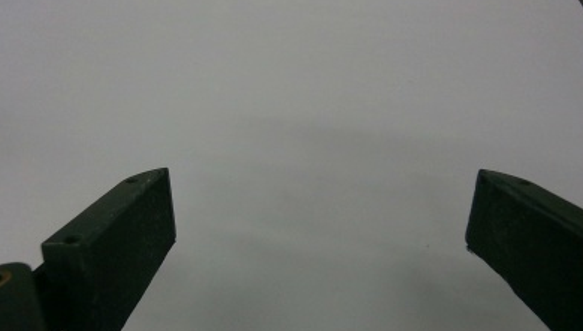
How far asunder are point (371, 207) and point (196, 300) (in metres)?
0.073

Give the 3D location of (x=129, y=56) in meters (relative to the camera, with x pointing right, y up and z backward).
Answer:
(-0.099, 0.067, -0.197)

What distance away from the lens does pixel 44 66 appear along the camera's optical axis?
7.56 inches

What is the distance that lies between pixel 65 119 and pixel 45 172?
35 mm

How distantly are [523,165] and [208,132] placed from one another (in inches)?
5.63

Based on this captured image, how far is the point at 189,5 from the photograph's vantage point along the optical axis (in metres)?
0.235

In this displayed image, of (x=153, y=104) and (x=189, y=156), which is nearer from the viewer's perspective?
(x=189, y=156)

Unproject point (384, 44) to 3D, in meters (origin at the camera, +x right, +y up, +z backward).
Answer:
(0.058, 0.075, -0.199)

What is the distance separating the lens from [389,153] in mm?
146

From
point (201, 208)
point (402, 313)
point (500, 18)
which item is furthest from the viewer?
point (500, 18)

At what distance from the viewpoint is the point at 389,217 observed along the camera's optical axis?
0.127m

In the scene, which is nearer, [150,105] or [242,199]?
[242,199]

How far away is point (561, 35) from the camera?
0.658ft

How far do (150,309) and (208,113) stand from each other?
0.094 m

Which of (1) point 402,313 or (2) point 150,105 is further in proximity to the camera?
(2) point 150,105

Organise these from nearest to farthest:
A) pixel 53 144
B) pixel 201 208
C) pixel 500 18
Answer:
pixel 201 208
pixel 53 144
pixel 500 18

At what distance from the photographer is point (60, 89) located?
0.587 ft

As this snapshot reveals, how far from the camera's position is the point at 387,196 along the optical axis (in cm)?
13.3

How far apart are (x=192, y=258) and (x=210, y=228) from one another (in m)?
0.013

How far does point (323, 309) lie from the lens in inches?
4.25

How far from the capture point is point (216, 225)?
127mm

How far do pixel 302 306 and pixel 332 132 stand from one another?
0.079m

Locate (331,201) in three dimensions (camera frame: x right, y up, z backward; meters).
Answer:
(0.016, -0.015, -0.132)
